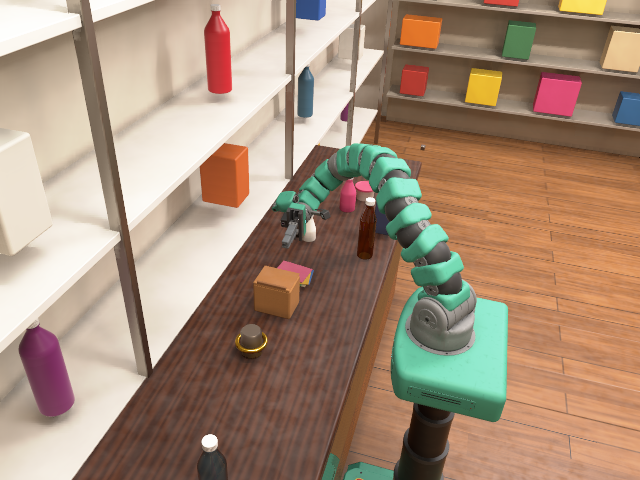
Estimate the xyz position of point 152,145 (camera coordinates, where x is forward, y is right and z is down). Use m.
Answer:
(1.785, -0.524, -0.296)

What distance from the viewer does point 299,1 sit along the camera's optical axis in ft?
9.488

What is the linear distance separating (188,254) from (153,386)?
0.645m

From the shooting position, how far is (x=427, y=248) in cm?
139.9

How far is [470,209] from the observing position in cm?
428.4

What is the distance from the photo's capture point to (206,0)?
2.255m

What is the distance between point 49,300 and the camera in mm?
1172

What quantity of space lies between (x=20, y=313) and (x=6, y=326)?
39 mm

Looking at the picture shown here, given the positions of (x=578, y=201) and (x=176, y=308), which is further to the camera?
(x=578, y=201)

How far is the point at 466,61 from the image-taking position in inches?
203.54

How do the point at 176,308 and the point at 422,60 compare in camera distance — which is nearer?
the point at 176,308

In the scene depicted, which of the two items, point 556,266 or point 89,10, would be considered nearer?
point 89,10

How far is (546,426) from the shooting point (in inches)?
104.14

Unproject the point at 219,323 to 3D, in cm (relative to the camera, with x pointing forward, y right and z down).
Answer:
(186.0, -32.8, 27.2)

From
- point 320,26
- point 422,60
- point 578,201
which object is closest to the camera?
point 320,26

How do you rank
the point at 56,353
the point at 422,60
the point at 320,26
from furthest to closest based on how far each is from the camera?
1. the point at 422,60
2. the point at 320,26
3. the point at 56,353

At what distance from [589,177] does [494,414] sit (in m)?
4.016

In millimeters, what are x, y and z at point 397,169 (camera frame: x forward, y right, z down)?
(1523, 207, -188)

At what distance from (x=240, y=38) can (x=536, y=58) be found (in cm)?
318.5

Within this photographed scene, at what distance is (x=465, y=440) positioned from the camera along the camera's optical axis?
8.405 feet

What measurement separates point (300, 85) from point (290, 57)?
2.552 ft

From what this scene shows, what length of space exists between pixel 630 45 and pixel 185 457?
4613mm

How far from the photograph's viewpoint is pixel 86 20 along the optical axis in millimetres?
1108
